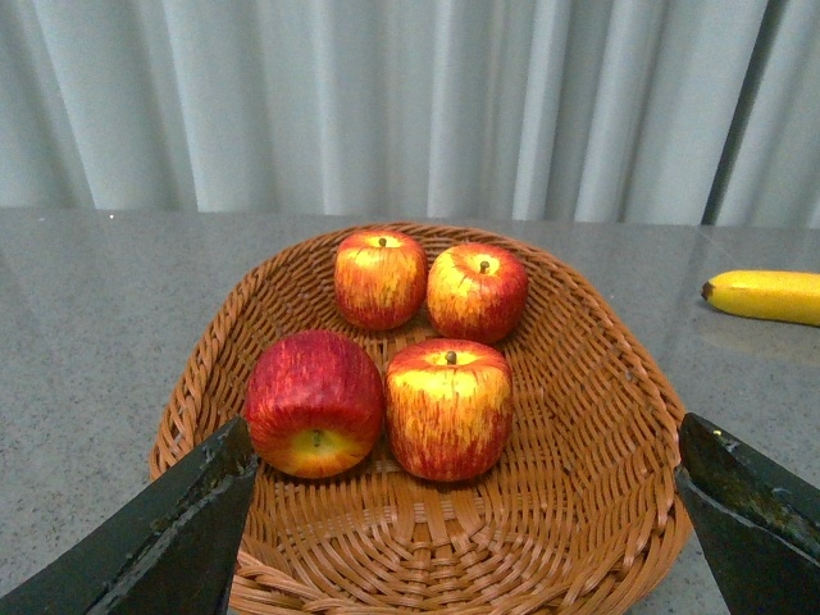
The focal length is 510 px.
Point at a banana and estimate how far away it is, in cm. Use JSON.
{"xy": [752, 294], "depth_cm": 43.2}
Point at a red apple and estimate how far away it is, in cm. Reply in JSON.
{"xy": [379, 276], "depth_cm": 35.5}
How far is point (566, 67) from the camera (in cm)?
58.9
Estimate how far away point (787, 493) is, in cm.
7.5
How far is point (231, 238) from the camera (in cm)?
59.2
